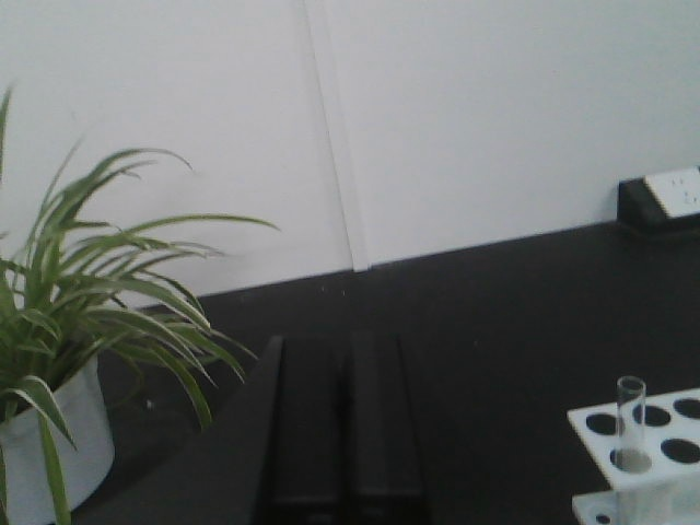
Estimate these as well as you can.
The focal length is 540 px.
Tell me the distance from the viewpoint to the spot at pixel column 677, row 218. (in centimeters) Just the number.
82.1
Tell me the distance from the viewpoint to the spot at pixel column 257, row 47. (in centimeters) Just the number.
76.9
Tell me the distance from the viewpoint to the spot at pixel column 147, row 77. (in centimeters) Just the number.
77.0
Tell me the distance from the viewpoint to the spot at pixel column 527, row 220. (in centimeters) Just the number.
89.9
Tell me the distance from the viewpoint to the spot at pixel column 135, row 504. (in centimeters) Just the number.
6.6
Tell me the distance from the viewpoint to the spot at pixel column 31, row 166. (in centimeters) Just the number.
79.9
